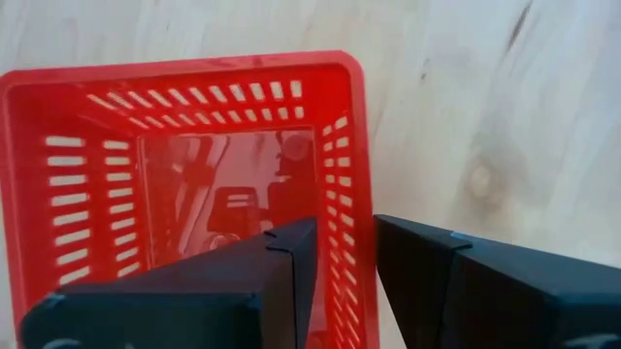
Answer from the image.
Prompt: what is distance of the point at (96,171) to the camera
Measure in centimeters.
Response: About 12.1 cm.

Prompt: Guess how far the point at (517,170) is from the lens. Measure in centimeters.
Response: About 16.7 cm.

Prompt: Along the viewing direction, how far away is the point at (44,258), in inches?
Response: About 3.9 in.

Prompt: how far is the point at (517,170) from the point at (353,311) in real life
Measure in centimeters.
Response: About 12.3 cm.

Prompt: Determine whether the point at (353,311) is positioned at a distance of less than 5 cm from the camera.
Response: No.

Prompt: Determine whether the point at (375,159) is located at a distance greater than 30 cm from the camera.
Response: No.

